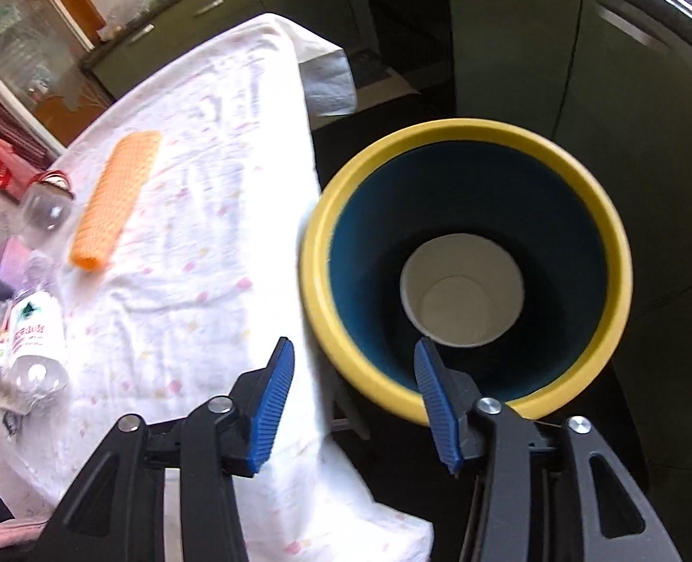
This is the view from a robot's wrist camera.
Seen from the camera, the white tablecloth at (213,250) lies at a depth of 160 millimeters.
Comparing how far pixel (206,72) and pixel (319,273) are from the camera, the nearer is pixel (319,273).
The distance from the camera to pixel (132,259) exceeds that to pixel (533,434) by 116 millimeters.
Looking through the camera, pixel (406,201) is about 227 millimeters away.
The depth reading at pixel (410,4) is 687 millimeters.
